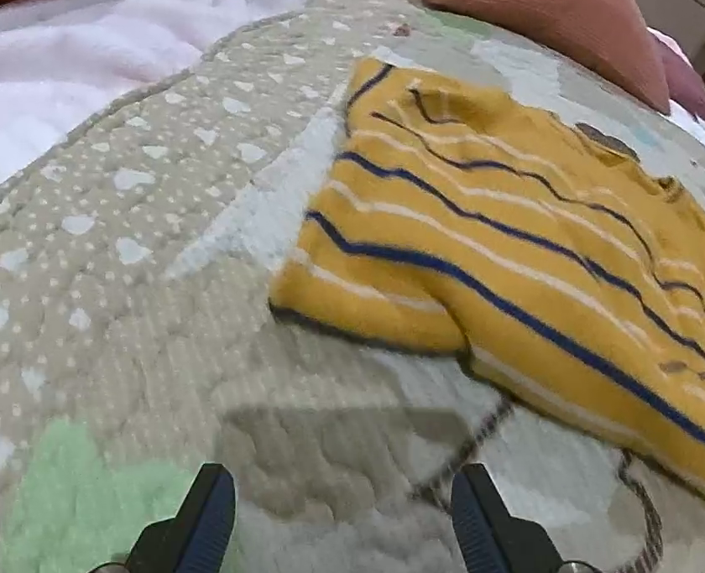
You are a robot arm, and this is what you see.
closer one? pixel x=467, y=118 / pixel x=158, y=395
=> Pixel x=158, y=395.
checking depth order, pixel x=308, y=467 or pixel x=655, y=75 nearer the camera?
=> Pixel x=308, y=467.
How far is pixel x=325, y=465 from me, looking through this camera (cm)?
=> 16.8 centimetres.
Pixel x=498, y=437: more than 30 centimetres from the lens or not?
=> No.
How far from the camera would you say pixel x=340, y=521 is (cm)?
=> 15.7 centimetres.
